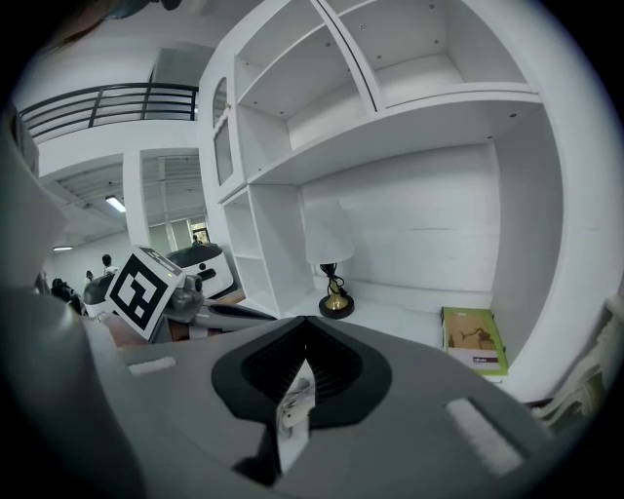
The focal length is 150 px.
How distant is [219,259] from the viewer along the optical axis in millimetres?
1150

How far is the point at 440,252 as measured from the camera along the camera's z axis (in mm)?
361

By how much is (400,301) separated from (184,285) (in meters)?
0.576

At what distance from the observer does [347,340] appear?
72 millimetres

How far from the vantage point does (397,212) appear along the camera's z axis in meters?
0.417

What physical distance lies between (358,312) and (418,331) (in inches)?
8.03

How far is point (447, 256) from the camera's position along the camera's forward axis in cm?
35.0

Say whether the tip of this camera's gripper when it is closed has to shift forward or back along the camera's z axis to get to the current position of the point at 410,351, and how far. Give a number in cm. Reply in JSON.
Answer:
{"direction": "back", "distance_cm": 5.1}

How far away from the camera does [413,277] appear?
427mm

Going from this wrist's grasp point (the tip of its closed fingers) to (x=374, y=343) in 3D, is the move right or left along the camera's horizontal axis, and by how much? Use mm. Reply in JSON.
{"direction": "right", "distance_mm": 41}

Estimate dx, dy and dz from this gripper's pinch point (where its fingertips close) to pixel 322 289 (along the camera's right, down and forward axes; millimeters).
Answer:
(58, 146, 561)

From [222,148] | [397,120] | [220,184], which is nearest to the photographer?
[397,120]

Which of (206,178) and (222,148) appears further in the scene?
(206,178)

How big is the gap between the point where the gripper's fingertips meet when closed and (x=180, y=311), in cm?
12.9

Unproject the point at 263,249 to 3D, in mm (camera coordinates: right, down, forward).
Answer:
(-160, 7, 487)

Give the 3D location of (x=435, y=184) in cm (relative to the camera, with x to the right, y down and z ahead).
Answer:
(35.0, -17.5, 32.6)

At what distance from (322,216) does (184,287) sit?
34.1 centimetres

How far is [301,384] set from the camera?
26.9cm

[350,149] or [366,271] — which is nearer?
[350,149]

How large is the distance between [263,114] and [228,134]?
161 millimetres

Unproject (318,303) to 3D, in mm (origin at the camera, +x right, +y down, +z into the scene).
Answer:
(29, 229, 575)

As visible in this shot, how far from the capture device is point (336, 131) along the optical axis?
224mm

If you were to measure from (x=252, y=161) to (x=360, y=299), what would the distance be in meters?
0.640

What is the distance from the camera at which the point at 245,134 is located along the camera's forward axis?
16.22 inches

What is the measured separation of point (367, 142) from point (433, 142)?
0.597ft

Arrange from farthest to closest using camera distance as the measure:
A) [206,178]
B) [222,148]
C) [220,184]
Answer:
[206,178], [220,184], [222,148]

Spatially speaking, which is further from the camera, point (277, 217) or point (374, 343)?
point (277, 217)
